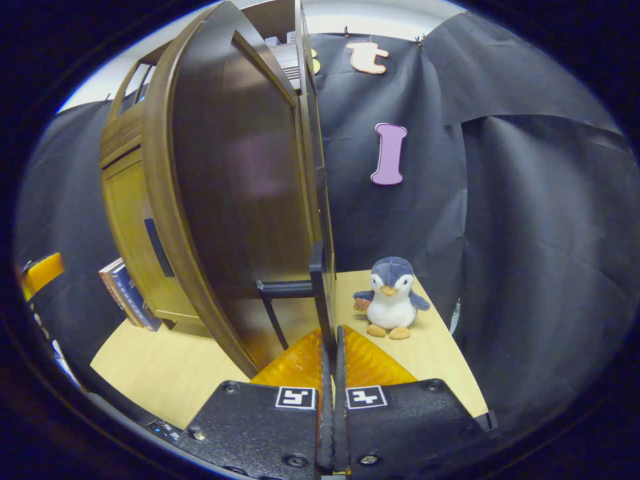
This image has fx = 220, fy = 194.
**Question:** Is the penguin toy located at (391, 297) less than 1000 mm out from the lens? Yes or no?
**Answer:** Yes.

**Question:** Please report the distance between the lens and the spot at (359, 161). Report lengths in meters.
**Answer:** Estimated at 0.801 m.

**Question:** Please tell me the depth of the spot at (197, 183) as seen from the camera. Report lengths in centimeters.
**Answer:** It's about 8.7 cm away.

